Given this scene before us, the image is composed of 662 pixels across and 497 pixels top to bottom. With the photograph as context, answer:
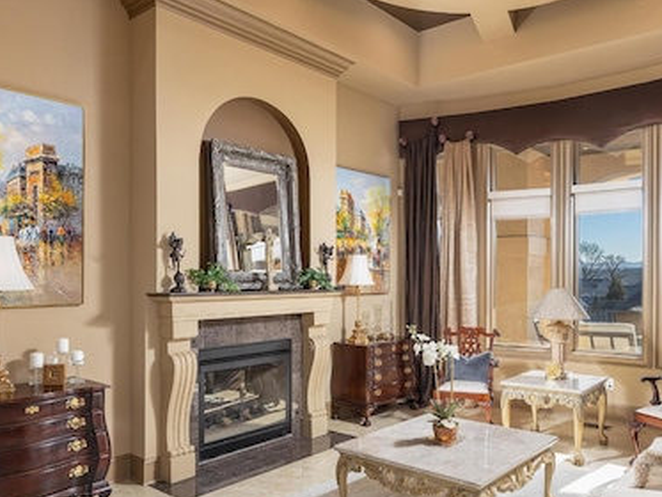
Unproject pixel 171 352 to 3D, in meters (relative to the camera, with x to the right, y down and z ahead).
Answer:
(-1.10, 0.74, 4.11)

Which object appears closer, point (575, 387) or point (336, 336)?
point (575, 387)

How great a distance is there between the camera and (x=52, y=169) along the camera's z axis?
3979 millimetres

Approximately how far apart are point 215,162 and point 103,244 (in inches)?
39.0

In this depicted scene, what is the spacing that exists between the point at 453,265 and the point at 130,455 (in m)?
3.65

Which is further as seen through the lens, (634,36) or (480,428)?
(634,36)

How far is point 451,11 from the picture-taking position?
15.8ft

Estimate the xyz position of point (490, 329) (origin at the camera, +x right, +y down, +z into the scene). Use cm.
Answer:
(181, 91, 612)

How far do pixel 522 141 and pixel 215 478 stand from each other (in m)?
4.31

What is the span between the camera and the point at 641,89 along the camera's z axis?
4.97 meters

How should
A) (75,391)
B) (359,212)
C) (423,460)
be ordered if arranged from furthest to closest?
1. (359,212)
2. (75,391)
3. (423,460)

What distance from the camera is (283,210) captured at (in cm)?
503

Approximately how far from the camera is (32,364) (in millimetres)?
3613

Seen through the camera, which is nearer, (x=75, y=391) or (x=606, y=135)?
(x=75, y=391)

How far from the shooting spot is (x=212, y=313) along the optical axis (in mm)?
4285

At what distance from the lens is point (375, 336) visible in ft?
19.3

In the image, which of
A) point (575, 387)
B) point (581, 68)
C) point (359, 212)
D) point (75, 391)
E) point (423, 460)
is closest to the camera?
point (423, 460)

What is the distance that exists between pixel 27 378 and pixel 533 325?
4.63 meters

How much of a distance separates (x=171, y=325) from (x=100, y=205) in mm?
974

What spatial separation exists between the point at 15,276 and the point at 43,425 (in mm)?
861

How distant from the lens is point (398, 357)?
18.9ft

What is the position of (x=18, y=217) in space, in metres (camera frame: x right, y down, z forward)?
(-1.91, -0.18, 3.82)

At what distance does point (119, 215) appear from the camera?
4.30m
